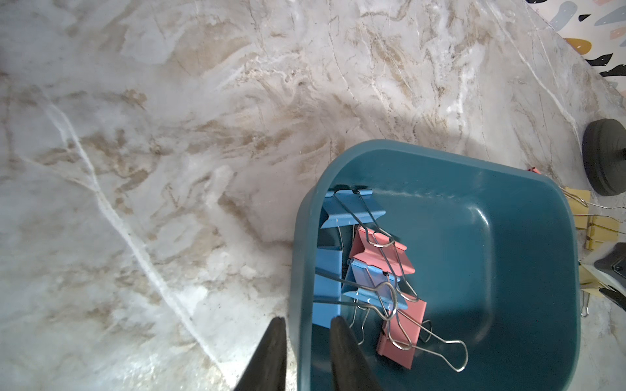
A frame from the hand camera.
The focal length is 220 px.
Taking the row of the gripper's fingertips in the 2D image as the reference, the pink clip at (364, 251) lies above it.
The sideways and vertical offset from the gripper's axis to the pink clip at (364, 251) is 0.042m right and 0.022m down.
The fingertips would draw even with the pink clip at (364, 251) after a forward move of 0.073m.
